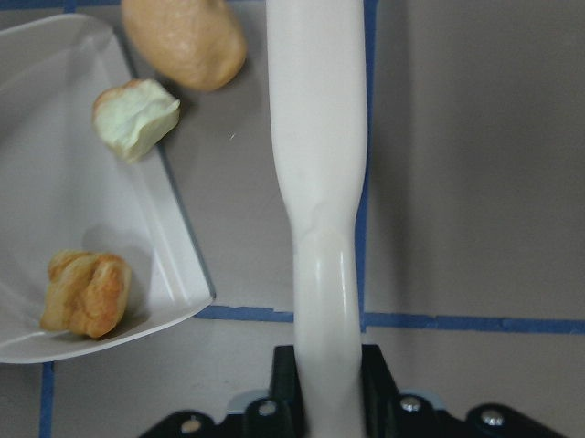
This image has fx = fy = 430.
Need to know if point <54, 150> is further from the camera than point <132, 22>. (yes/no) Yes.
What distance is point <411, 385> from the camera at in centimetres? 30.2 centimetres.
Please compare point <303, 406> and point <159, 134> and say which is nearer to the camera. Point <303, 406>.
